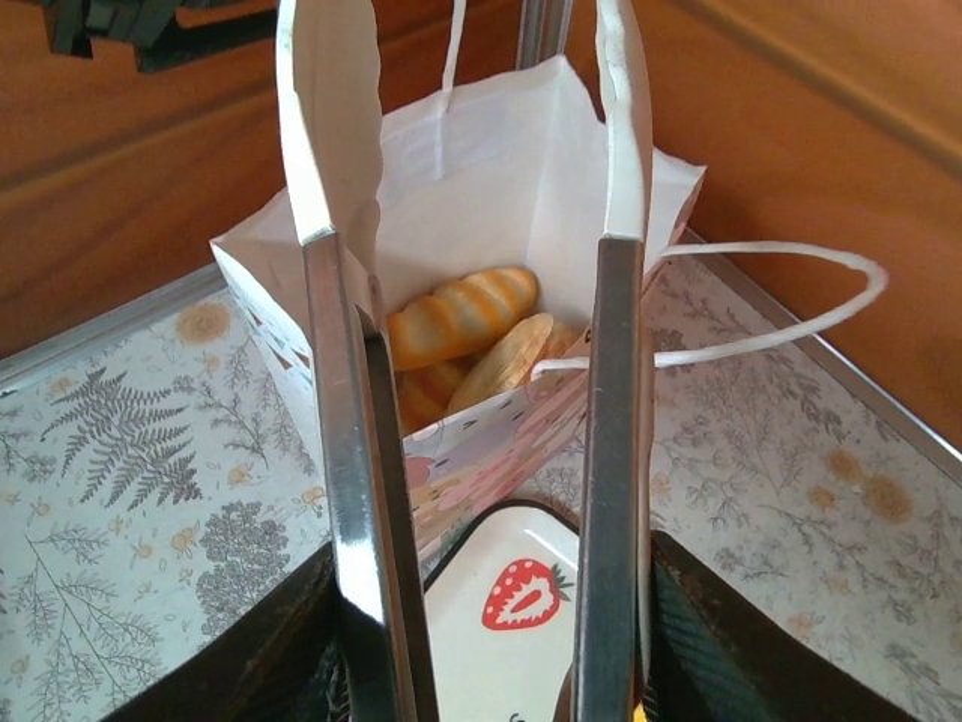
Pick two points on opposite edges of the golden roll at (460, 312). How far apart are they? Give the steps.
True size: about 5.0 cm
Opposite edges: (450, 281), (474, 351)
Size in pixels = sqrt((474 - 450)^2 + (351 - 281)^2) = 74 px
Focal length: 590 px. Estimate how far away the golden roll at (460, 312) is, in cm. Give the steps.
Distance from the camera = focal length * true size / size in pixels = 590 * 5.0 / 74 = 39.9 cm
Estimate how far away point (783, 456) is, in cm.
48.7
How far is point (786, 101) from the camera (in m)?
0.487
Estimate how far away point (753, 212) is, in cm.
56.5
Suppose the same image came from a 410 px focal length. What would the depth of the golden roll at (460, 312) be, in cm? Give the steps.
Distance from the camera = focal length * true size / size in pixels = 410 * 5.0 / 74 = 27.7 cm
